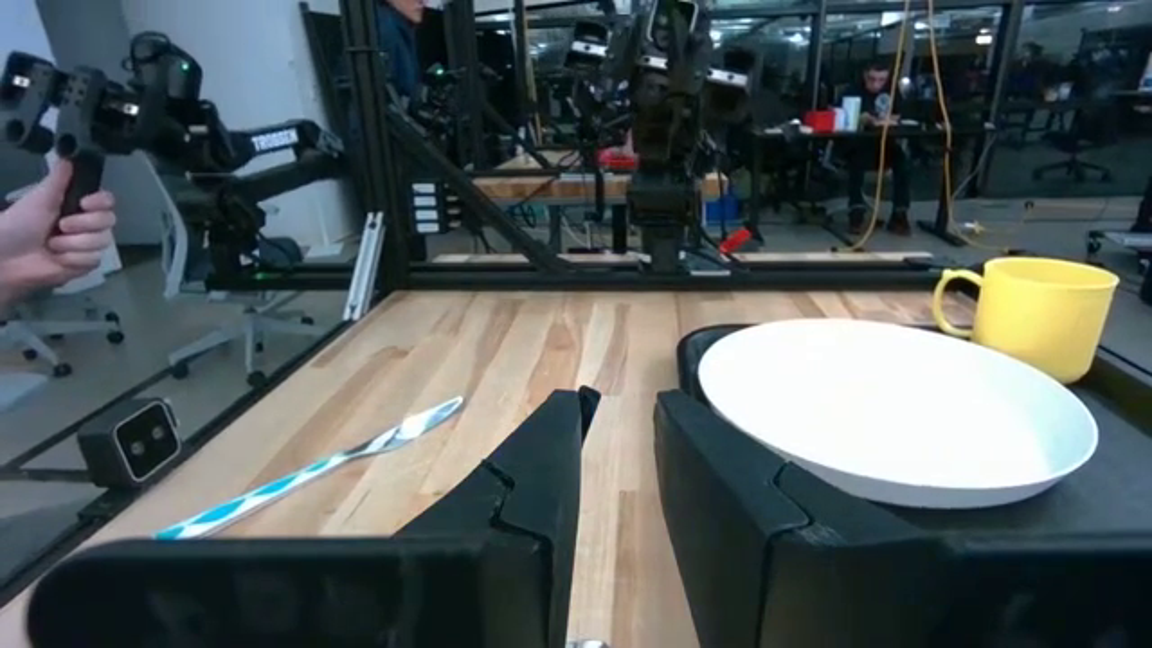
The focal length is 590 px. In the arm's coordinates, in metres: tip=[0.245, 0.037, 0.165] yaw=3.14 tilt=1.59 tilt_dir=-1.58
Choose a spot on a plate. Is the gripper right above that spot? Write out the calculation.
Plate: pixel (891, 413)
Spot straight below the gripper: below the picture
Error right in the picture: about 0.220 m
Error up in the picture: about 0.297 m
Picture right, in the arm's axes = (cos(yaw), sin(yaw)) = (cos(3.14), sin(3.14)) = (-1.000, 0.002)
Picture up, in the arm's axes = (-sin(yaw), cos(yaw)) = (-0.002, -1.000)
Move = error right * picture right + error up * picture up = 0.220 * (-1.000, 0.002) + 0.297 * (-0.002, -1.000) = (-0.221, -0.297) m
Target = tip + move = (0.245, 0.037) + (-0.221, -0.297) = (0.024, -0.260) m
Distance to move = sqrt((-0.221)^2 + (-0.297)^2) = 0.370 m
Lined up (within 0.02 m)? 0.370 >= 0.02, so no
